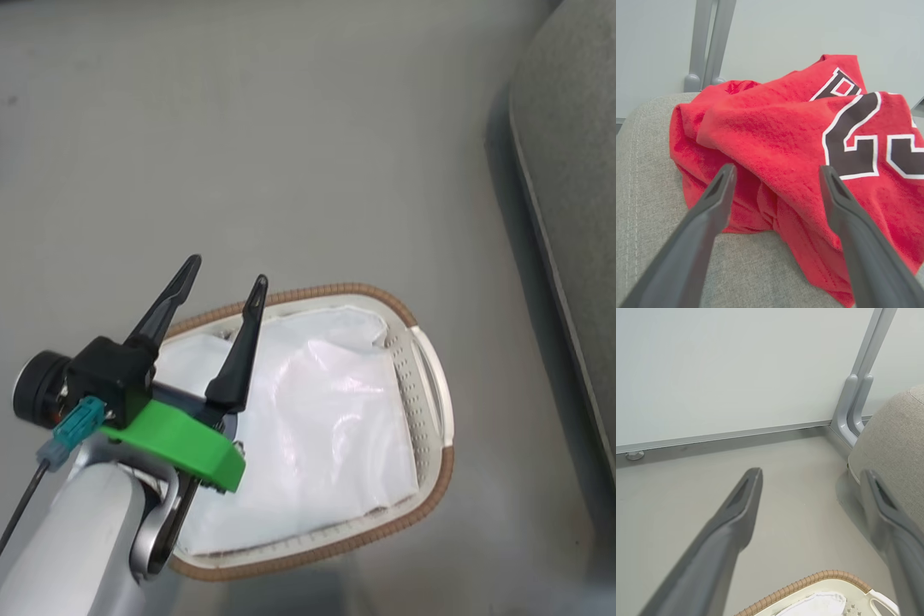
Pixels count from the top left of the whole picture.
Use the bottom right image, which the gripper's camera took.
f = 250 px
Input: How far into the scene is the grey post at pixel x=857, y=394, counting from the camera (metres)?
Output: About 0.749 m.
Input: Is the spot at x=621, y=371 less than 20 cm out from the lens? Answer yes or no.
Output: No.
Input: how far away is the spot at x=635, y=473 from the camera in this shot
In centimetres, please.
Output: About 60.7 cm.
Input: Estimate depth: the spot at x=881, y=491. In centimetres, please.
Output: About 8.5 cm.
